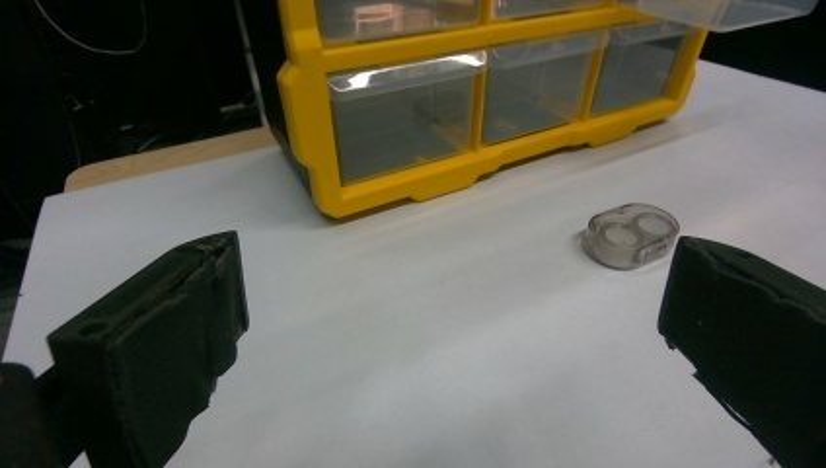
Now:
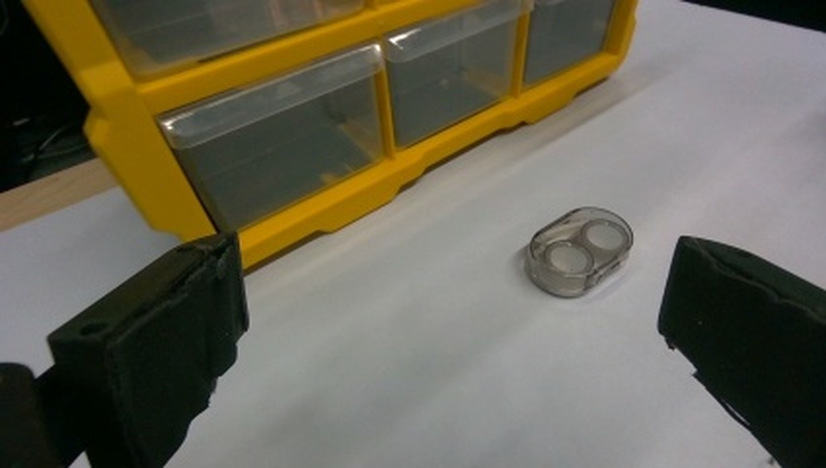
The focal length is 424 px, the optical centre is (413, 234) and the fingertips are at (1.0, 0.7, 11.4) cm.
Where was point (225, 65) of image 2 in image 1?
[378, 46]
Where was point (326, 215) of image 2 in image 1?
[417, 185]
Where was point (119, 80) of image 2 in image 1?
[314, 42]
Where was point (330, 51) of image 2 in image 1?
[448, 51]
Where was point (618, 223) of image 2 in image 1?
[666, 217]
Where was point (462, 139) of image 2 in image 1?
[534, 147]
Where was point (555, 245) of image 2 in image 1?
[610, 226]
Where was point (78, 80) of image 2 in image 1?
[289, 37]
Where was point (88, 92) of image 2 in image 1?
[293, 46]
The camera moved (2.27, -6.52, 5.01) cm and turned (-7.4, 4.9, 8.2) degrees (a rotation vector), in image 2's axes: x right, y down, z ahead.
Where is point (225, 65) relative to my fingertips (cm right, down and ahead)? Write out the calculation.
Same point in image 1: (378, 46)
Lens distortion: small
Corrected for the turn = (378, 46) rotated by (7.4, -4.9, -8.2) degrees = (304, -17)
Disparity in y = -17 − 65 = -82 px
Pixels from centre = -17 − 234 = -251 px
Depth = (focal length × move down − pixels from centre × move ahead) ÷ disparity = (424 × (-6.52) − (-251) × 5.01) ÷ (-82) = (-2764.48 − (-1257.51)) ÷ (-82) = -1506.97 ÷ (-82) = 18.4 cm
Right of the camera = (x − centre x) × depth ÷ focal length = (225 − 413) × 18.4 ÷ 424 = -8.2 cm
Down from the camera = (y − centre y) × depth ÷ focal length = (65 − 234) × 18.4 ÷ 424 = -7.3 cm
From the fingertips = (right, down, depth) − fingertips = (-8.2, -7.3, 18.4) − (1.0, 0.7, 11.4) = (-9.2, -8.0, 7.0) cm
Between the fingers? no
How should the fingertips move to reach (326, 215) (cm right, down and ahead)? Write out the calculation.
Same point in image 1: (417, 185)
Lens distortion: small
Corrected for the turn = (417, 185) rotated by (7.4, -4.9, -8.2) degrees = (369, 131)
Disparity in y = 131 − 215 = -84 px
Pixels from centre = 131 − 234 = -103 px
Depth = (focal length × move down − pixels from centre × move ahead) ÷ disparity = (424 × (-6.52) − (-103) × 5.01) ÷ (-84) = (-2764.48 − (-516.03)) ÷ (-84) = -2248.45 ÷ (-84) = 26.8 cm
Right of the camera = (x − centre x) × depth ÷ focal length = (326 − 413) × 26.8 ÷ 424 = -5.5 cm
Down from the camera = (y − centre y) × depth ÷ focal length = (215 − 234) × 26.8 ÷ 424 = -1.2 cm
From the fingertips = (right, down, depth) − fingertips = (-5.5, -1.2, 26.8) − (1.0, 0.7, 11.4) = (-6.5, -1.9, 15.4) cm
Between the fingers? no
